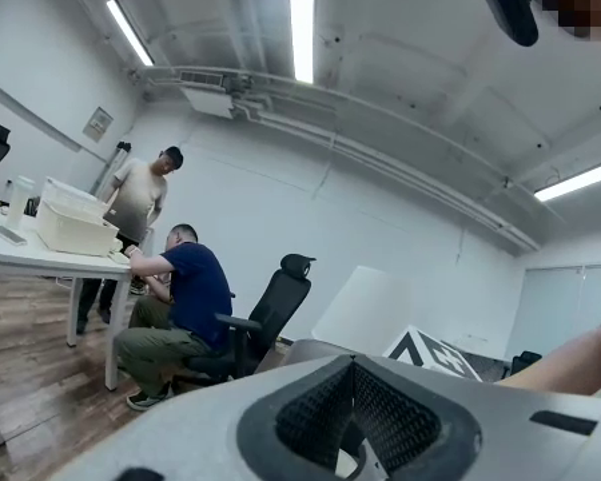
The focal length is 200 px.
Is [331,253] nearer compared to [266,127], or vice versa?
[331,253]

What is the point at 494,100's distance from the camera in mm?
1517

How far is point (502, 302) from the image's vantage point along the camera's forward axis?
7.307ft

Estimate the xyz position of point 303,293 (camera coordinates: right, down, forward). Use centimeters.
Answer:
(1.4, 30.8, 116.1)

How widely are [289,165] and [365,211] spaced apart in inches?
53.47

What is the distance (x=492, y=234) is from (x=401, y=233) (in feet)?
6.10

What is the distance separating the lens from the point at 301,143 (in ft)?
10.30

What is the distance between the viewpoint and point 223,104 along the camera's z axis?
9.354ft

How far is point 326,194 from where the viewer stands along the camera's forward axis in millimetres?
2925

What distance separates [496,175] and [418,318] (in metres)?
2.56

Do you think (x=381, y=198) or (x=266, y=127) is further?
(x=266, y=127)

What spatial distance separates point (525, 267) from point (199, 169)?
5.76 meters

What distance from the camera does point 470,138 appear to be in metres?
2.25

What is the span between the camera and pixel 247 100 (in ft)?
8.90

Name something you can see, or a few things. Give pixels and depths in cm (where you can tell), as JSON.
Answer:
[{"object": "white desk", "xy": [4, 259]}, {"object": "black office chair", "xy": [273, 305], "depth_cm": 131.5}, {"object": "standing person", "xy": [143, 191]}, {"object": "seated person", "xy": [176, 305], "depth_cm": 99.8}, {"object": "white ceiling", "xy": [432, 63]}]

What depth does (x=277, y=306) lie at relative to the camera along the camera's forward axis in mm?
1274

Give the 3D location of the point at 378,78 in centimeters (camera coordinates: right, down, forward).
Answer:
(93.7, -227.2, 224.8)
